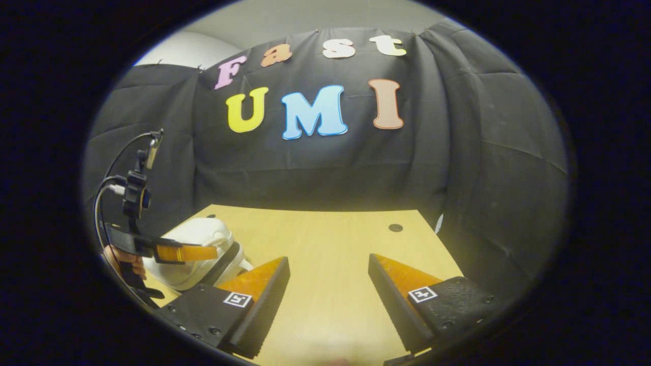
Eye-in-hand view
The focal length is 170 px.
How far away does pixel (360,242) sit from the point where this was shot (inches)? 18.8 inches
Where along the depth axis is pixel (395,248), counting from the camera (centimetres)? 42.6 centimetres
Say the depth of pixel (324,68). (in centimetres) 65.8 centimetres
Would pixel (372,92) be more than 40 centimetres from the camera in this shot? yes
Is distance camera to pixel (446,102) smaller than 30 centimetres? no
